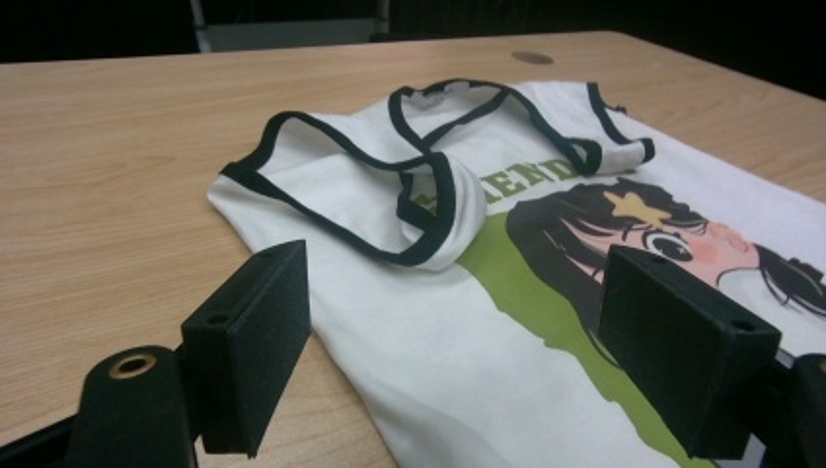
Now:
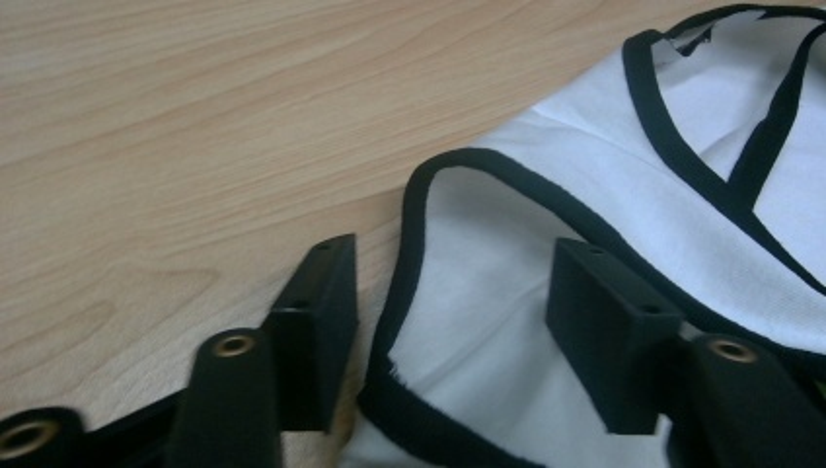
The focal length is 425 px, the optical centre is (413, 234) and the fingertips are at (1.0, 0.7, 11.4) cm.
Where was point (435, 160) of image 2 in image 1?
[281, 115]
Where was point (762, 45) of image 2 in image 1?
[473, 99]
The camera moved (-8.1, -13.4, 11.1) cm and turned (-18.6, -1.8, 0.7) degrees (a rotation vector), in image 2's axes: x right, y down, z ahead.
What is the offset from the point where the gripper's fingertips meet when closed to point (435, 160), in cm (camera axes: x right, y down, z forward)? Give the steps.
In image 1: (281, 115)
Lens distortion: small
With the camera's turn undone = (281, 115) rotated by (18.6, 1.8, -0.7) degrees = (273, -51)
Shift in y = -51 - 160 = -211 px
Pixels from centre = -51 - 234 = -285 px
Depth = (focal length * move down - pixels from centre * move ahead) / shift = (425 * (-13.4) - (-285) * 11.1) / (-211) = (-5695 - (-3163.5)) / (-211) = -2531.5 / (-211) = 12.0 cm
Right of the camera = (x - centre x) * depth / focal length = (435 - 413) * 12.0 / 425 = 0.6 cm
Down from the camera = (y - centre y) * depth / focal length = (160 - 234) * 12.0 / 425 = -2.1 cm
Offset = (right, down, depth) - fingertips = (0.6, -2.1, 12.0) - (1.0, 0.7, 11.4) = (-0.4, -2.8, 0.6) cm
Between the fingers? no
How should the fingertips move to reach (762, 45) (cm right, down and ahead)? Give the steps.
In image 1: (473, 99)
Lens distortion: small
With the camera's turn undone = (473, 99) rotated by (18.6, 1.8, -0.7) degrees = (496, -80)
Shift in x = 496 - 762 = -266 px
Pixels from centre = 496 - 413 = 83 px
Depth = (focal length * move right - pixels from centre * move ahead) / shift = (425 * (-8.1) - 83 * 11.1) / (-266) = (-3442.5 - 921.3) / (-266) = -4363.8 / (-266) = 16.4 cm
Right of the camera: about 13.6 cm
Down from the camera: about -7.4 cm
Offset = (right, down, depth) - fingertips = (13.6, -7.4, 16.4) - (1.0, 0.7, 11.4) = (12.6, -8.1, 5.0) cm
Between the fingers? no
